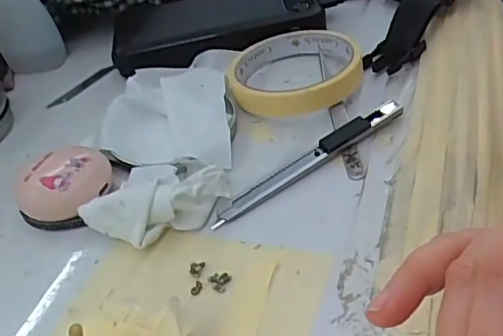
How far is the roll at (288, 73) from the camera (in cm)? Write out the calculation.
Edge pixels: (229, 87), (362, 60)
Actual span parallel to the image plane ≈ 9.0 cm
Apparent span = √((362 − 229)² + (87 − 60)²) = 136 px
Focal length ≈ 530 px
Distance from the camera = focal length × actual span ÷ apparent span = 530 × 9.0 ÷ 136 = 35.1 cm
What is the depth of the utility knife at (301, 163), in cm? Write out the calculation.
Edge pixels: (211, 226), (400, 104)
Actual span parallel to the image plane ≈ 12.5 cm
Apparent span = √((400 − 211)² + (226 − 104)²) = 225 px
Distance from the camera = focal length × actual span ÷ apparent span = 530 × 12.5 ÷ 225 = 29.4 cm
